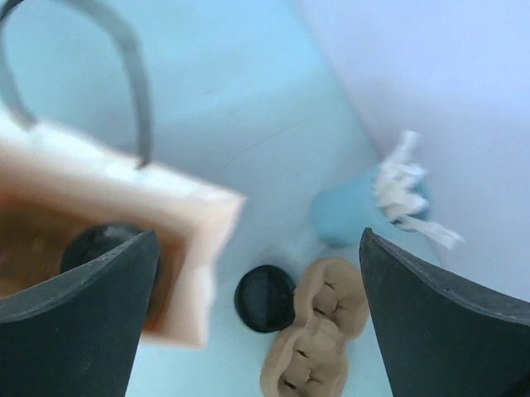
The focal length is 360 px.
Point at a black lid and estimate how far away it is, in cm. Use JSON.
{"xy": [267, 284], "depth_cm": 51.6}
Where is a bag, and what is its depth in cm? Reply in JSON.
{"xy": [3, 167], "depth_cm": 30.9}
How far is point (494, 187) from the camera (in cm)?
57.0
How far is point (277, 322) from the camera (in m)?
0.506
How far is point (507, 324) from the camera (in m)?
0.062
